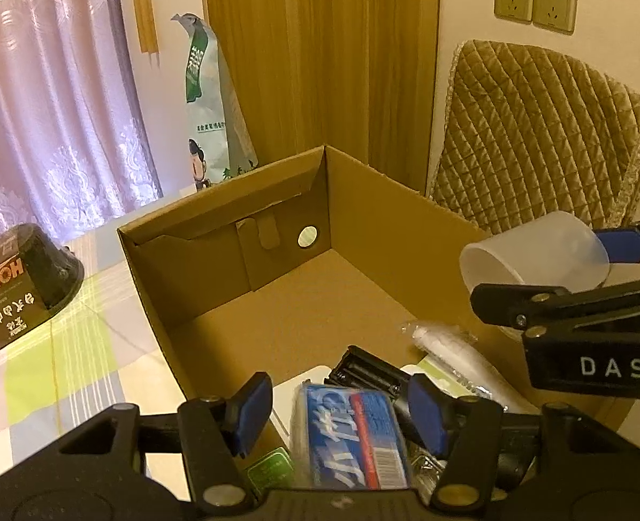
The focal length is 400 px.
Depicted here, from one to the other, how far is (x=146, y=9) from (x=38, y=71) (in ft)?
1.803

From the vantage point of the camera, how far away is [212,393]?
31.9 centimetres

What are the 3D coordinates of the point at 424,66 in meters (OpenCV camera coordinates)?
(0.217, -0.420, 0.770)

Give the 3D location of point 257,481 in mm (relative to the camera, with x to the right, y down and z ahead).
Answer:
(-38, 127, 204)

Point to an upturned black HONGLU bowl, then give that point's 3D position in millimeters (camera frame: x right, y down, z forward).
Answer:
[14, 290], at (-354, 28, 362)

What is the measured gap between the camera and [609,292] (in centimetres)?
10.6

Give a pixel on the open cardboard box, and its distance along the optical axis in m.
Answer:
(223, 268), 0.375 m

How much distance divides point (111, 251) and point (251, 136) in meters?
0.291

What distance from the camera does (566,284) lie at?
154 millimetres

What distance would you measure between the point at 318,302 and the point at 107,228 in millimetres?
360

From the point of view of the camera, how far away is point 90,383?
328mm

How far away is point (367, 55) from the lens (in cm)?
67.6

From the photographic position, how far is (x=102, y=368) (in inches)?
13.47

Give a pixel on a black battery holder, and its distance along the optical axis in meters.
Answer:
(367, 372), 0.266 meters

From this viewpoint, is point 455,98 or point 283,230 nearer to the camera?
point 283,230

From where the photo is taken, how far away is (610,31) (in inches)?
17.31

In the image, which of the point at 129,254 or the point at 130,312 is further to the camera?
the point at 130,312

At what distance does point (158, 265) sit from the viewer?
1.086ft

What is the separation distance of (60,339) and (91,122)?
3.386ft

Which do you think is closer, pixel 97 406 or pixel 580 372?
pixel 580 372

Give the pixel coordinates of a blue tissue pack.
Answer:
(351,437)
